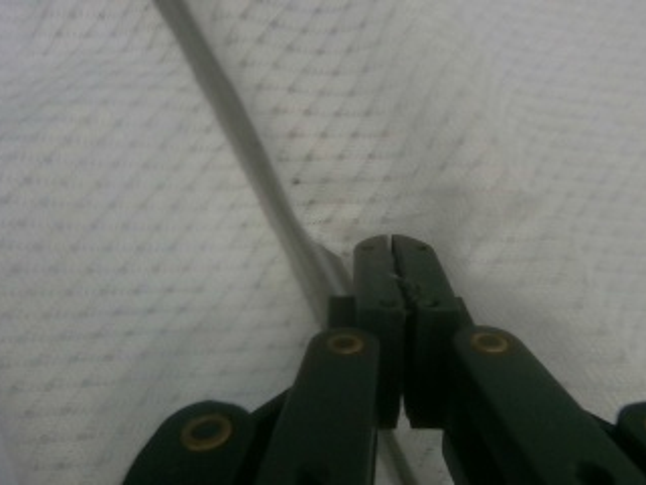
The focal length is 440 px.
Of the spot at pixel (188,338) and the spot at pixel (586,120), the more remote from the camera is the spot at pixel (586,120).
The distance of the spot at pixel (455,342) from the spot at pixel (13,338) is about 0.114 m.
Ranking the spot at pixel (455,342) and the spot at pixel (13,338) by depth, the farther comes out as the spot at pixel (13,338).
